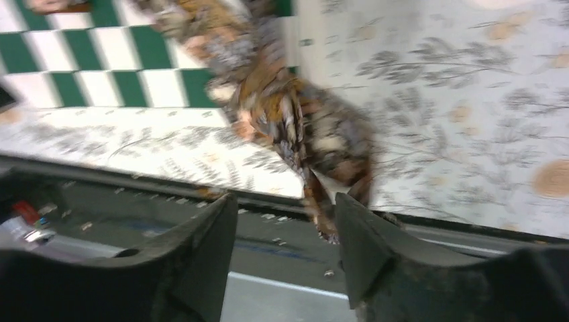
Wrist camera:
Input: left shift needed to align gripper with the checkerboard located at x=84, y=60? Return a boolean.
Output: True
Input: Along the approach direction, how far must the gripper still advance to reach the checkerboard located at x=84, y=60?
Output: 17.0 cm
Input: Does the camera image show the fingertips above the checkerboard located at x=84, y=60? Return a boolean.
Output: False
